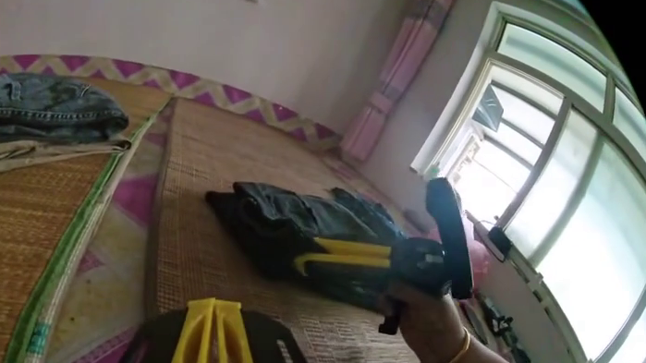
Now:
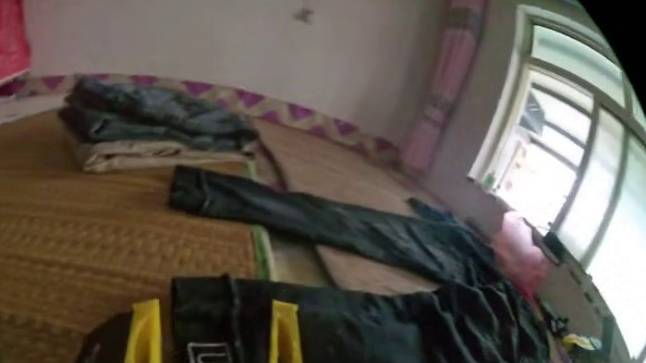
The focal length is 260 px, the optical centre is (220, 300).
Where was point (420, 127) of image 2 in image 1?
[364, 115]
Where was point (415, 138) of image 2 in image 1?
[358, 126]
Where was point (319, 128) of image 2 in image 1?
[255, 112]
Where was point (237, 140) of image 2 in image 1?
[102, 130]
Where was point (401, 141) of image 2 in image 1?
[343, 129]
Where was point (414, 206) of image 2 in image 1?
[337, 196]
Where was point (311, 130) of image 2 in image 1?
[247, 114]
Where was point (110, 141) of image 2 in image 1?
out of view
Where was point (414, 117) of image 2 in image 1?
[360, 106]
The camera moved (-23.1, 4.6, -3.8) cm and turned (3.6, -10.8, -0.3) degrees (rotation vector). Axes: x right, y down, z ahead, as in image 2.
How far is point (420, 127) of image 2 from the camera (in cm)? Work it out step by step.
Match in image 1: (364, 115)
Lens distortion: too large to triangulate
Estimated depth ≈ 174.6 cm
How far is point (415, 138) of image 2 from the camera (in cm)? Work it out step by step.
Match in image 1: (358, 126)
Lens distortion: too large to triangulate
Estimated depth ≈ 182.2 cm
